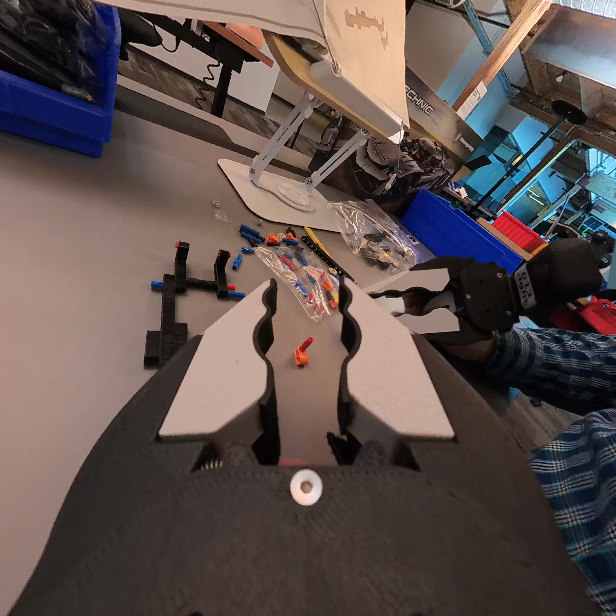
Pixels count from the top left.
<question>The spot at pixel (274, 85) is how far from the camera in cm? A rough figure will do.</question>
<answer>Its depth is about 406 cm.</answer>
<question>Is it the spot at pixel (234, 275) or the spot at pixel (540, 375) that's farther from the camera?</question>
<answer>The spot at pixel (540, 375) is the more distant one.</answer>
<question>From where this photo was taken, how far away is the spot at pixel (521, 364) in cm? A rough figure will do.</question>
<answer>About 31 cm.</answer>
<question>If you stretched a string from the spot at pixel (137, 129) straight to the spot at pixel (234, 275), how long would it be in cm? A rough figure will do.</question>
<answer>About 29 cm, straight-line.</answer>
